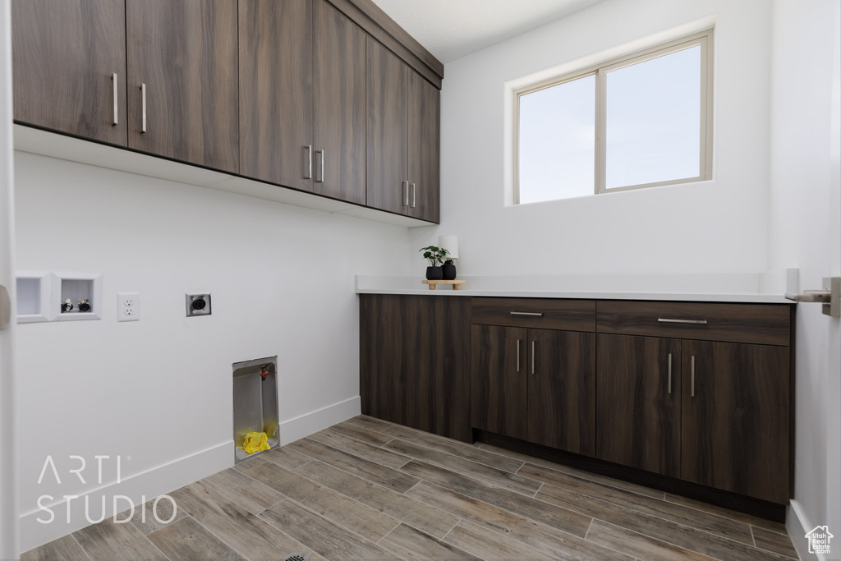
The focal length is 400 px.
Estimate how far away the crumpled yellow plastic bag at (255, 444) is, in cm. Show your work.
Opposite edges: (240, 448), (270, 448)
Physical size ~ 15.9 cm
Size in the image = 270 - 240 = 30 px
Distance = focal length * physical size / size in the image = 400 * 15.9 / 30 = 212.0 cm
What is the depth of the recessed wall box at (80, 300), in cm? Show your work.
Opposite edges: (52, 297), (101, 297)
Physical size ~ 19.0 cm
Size in the image = 101 - 52 = 49 px
Distance = focal length * physical size / size in the image = 400 * 19.0 / 49 = 155.1 cm
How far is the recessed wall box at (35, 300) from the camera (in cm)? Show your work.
Opposite edges: (35, 272), (35, 322)
Physical size ~ 17.8 cm
Size in the image = 322 - 272 = 50 px
Distance = focal length * physical size / size in the image = 400 * 17.8 / 50 = 142.4 cm
